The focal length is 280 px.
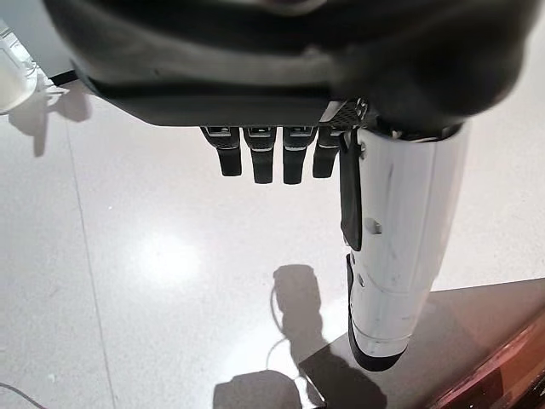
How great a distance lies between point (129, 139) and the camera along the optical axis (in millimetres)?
722

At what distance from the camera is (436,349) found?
45.3cm

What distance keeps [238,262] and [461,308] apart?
41.2cm

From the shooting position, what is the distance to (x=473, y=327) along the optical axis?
0.46 metres

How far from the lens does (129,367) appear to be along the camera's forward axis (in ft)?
1.56

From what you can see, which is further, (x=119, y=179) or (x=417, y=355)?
(x=119, y=179)

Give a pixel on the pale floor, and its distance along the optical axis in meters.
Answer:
(129, 281), 0.547 meters

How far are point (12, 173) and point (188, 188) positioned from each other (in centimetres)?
45.4

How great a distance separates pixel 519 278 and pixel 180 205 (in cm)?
67.8

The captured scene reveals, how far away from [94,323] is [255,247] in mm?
325

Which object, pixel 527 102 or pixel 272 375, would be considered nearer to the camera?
pixel 272 375

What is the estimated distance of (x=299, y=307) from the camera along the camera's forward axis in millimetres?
507

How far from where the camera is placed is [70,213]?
0.62 m

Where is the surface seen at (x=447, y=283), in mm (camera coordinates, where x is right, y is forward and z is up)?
(303, 497, -149)

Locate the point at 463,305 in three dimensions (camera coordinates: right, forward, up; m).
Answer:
(0.321, 0.479, -0.182)

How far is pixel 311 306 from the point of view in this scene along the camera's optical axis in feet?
1.66

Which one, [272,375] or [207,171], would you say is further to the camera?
[207,171]

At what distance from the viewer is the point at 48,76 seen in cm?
81.2
